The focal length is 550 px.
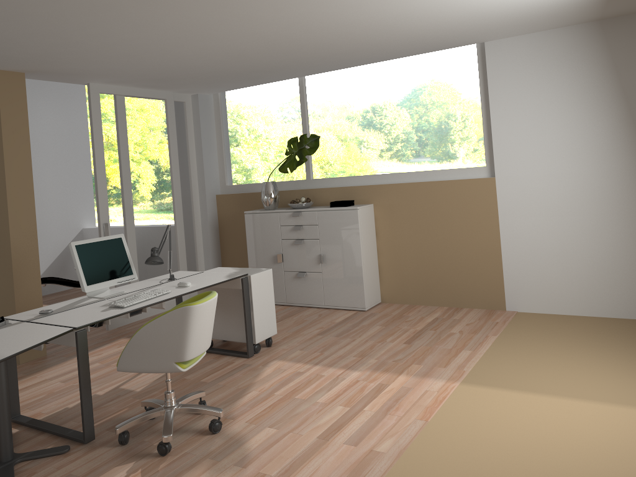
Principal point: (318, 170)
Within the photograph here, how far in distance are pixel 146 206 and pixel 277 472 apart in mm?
4162

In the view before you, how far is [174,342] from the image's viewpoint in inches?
122

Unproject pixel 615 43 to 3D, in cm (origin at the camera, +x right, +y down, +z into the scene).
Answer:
(258, -111, 475)

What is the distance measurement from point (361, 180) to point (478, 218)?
1.38m

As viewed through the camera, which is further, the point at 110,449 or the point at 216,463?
the point at 110,449

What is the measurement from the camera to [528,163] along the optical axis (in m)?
5.16

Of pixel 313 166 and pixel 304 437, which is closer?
pixel 304 437

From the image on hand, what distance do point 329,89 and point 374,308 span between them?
2.53m

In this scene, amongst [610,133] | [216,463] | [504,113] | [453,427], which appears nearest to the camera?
[216,463]

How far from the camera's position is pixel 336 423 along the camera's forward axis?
3232 mm

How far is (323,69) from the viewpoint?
20.0 feet

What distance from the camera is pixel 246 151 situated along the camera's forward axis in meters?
7.06

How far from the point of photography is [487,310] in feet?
17.6

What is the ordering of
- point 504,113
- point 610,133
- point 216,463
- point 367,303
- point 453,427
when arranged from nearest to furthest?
1. point 216,463
2. point 453,427
3. point 610,133
4. point 504,113
5. point 367,303

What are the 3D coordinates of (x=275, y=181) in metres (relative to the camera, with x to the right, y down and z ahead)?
(-0.50, 0.13, 6.47)

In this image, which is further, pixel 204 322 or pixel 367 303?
pixel 367 303

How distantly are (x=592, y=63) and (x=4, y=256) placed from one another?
5.53 m

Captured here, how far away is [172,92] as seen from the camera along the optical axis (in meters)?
6.78

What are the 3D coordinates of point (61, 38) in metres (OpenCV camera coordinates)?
(-1.90, -0.98, 4.04)

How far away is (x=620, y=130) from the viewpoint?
476 cm

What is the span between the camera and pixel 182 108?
6997 mm

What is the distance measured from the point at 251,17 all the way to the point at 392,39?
5.06 ft

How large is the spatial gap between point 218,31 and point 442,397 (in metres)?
3.04
